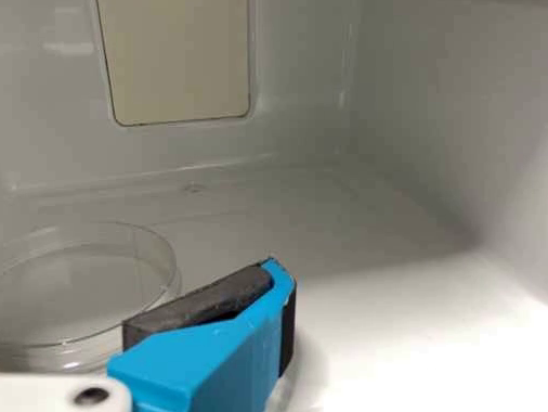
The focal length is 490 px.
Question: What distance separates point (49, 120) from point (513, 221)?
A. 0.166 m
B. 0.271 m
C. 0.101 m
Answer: B

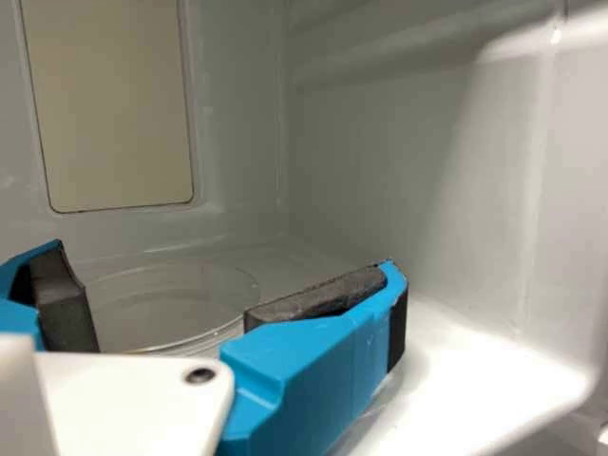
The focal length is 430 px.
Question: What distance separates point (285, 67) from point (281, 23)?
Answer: 0.024 m

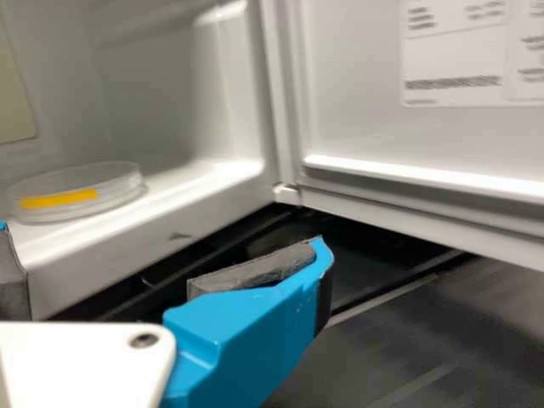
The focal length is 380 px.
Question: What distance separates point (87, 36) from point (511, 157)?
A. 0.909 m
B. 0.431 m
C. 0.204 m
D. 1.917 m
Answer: B

